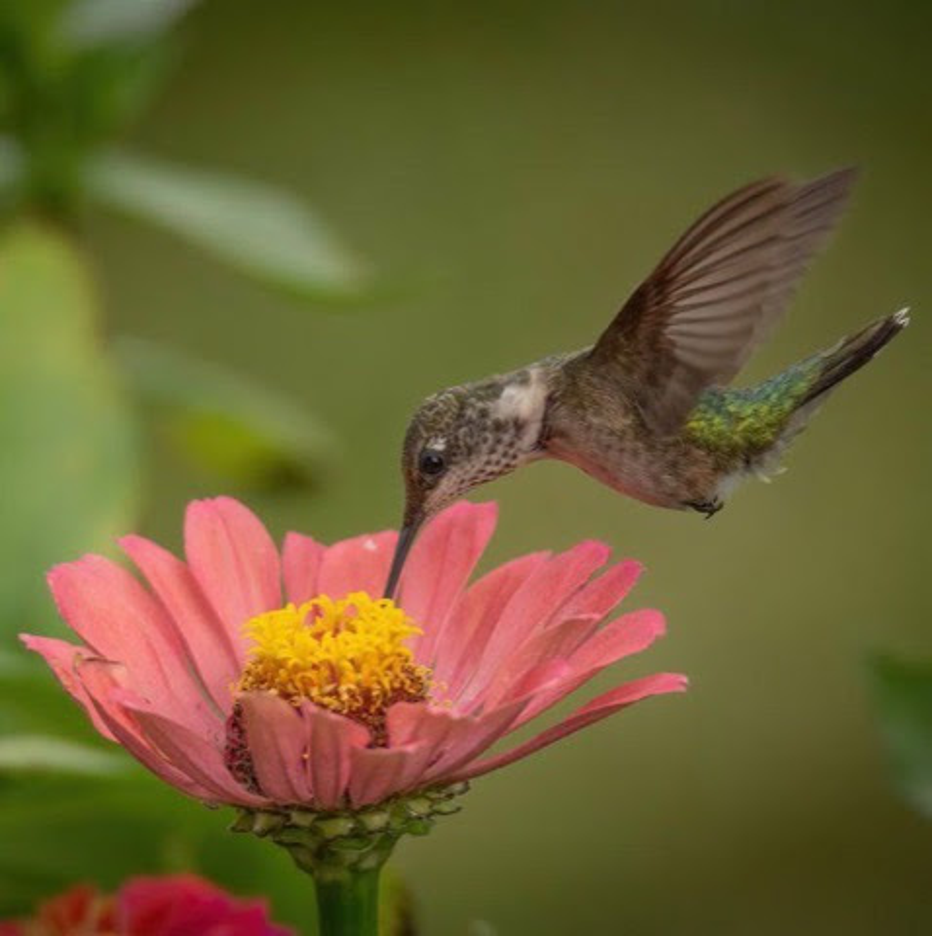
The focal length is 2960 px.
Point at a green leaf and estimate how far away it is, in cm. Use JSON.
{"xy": [233, 223], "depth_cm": 59.7}
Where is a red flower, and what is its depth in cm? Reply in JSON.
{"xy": [340, 656], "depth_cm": 38.6}
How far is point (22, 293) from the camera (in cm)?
55.2
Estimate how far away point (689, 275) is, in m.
0.396
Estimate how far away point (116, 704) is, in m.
0.344
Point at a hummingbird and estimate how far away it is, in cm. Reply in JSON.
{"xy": [656, 375], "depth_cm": 41.3}
